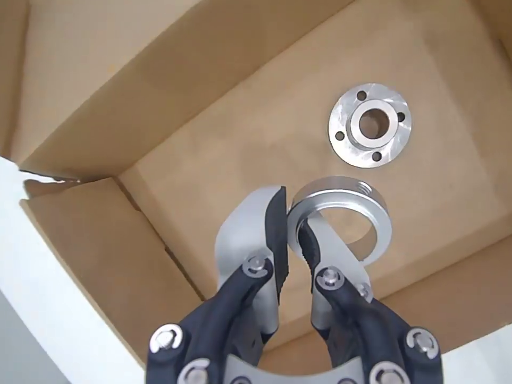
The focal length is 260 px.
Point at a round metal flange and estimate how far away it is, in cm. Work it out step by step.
Location: (346, 116)
Edges: (355, 166), (383, 85)
Size in the image = sqrt((383 - 355)^2 + (166 - 85)^2) = 86 px
Physical size: about 5.6 cm
Distance from the camera = focal length * physical size / size in the image = 260 * 5.6 / 86 = 16.9 cm
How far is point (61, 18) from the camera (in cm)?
17.4
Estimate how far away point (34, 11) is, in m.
0.21
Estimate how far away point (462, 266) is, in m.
0.19
